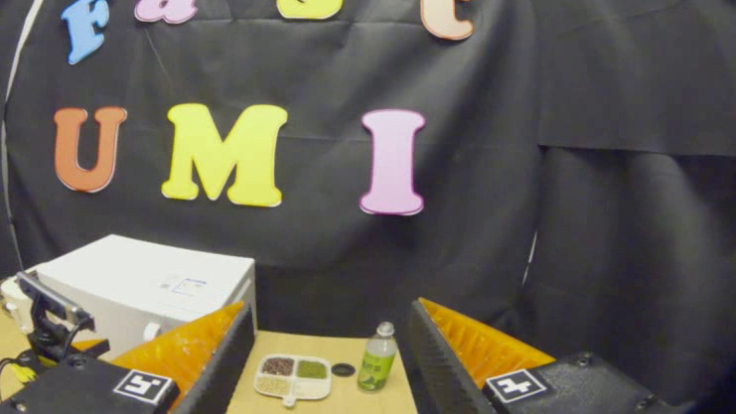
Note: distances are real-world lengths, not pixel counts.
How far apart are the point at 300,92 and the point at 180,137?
14.60 inches

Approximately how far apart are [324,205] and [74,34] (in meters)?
1.161

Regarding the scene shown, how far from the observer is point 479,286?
89.7 centimetres

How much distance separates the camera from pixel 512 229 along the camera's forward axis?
862 mm

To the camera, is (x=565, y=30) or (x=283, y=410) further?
(x=565, y=30)

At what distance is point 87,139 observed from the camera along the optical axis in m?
0.687

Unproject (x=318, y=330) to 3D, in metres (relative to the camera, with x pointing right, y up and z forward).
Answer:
(-0.140, -0.435, 0.904)

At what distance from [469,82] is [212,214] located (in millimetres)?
829

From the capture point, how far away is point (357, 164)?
0.821 meters

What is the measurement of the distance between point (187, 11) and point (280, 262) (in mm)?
907

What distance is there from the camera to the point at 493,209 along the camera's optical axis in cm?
85.7

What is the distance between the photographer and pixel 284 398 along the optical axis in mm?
517

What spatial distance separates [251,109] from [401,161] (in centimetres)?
43.6

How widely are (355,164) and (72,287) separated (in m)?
0.751

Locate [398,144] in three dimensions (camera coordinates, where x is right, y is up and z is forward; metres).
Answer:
(0.083, 0.183, 0.811)

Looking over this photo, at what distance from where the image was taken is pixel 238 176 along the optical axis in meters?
0.805

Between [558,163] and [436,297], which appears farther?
[436,297]

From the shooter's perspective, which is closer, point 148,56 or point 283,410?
point 283,410

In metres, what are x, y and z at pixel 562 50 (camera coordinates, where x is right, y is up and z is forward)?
(0.576, 0.473, 0.662)

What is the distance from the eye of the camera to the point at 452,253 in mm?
880

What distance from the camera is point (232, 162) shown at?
794 mm
